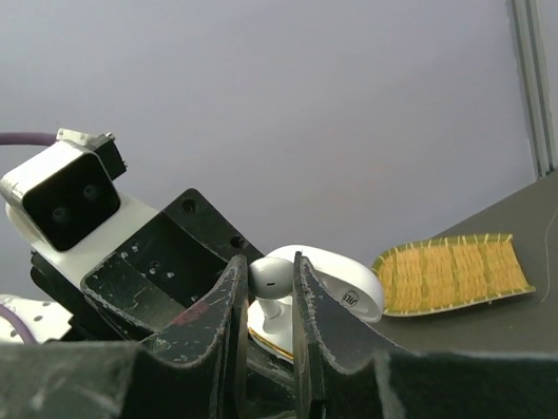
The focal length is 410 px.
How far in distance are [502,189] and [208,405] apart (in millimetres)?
881

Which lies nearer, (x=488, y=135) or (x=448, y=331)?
(x=448, y=331)

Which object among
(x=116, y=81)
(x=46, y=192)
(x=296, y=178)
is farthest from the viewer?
(x=296, y=178)

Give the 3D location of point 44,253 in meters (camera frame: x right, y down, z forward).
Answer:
(-0.119, 0.023, 0.211)

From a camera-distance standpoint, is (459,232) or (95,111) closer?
(95,111)

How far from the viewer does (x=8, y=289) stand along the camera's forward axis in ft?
2.011

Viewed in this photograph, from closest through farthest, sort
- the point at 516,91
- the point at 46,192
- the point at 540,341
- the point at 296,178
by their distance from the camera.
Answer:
the point at 46,192
the point at 540,341
the point at 296,178
the point at 516,91

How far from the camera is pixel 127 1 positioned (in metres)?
0.552

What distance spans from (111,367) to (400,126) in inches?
28.70

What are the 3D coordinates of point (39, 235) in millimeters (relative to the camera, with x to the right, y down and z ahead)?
(-115, 13, 199)

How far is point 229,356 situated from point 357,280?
83mm

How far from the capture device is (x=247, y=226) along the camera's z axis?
27.17 inches

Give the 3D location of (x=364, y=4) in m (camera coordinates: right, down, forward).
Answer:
(0.133, -0.317, 0.634)

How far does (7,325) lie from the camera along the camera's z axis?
34.4cm

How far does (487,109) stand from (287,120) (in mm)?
381

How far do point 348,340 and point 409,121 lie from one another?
69.1cm

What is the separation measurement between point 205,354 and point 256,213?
61.9 cm

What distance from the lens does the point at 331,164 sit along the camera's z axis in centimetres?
69.7

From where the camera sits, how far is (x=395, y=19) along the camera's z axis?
2.142ft

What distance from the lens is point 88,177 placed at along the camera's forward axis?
20.4cm

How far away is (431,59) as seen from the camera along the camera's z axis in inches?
27.10

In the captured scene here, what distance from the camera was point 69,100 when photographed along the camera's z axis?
0.569 metres
